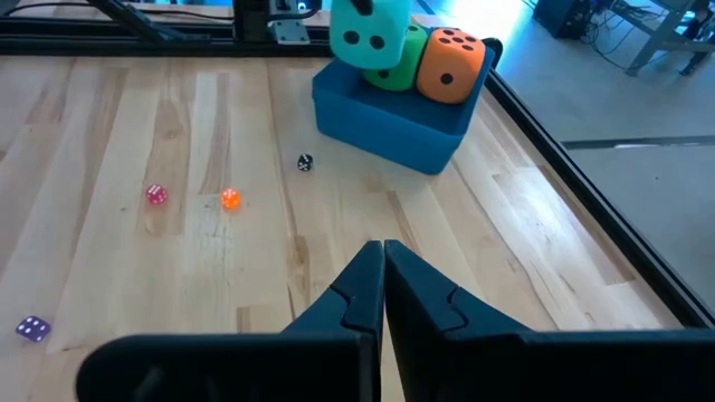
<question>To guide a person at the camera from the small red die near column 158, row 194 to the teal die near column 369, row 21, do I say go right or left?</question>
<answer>right</answer>
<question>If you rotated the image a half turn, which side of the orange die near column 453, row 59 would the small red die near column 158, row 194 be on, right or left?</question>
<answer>right</answer>
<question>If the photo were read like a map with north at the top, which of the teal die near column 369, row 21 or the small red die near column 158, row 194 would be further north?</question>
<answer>the teal die</answer>
